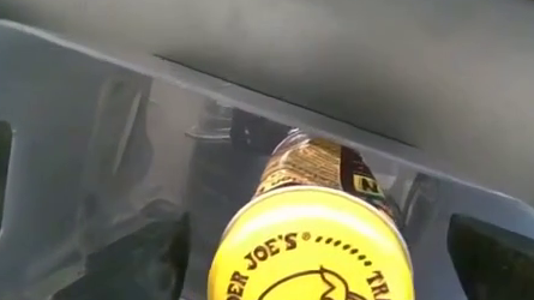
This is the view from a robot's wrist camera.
- Which way is the yellow lid @ (310, 283) from the fingertips, left or right, and how far?
- 0.5 centimetres left
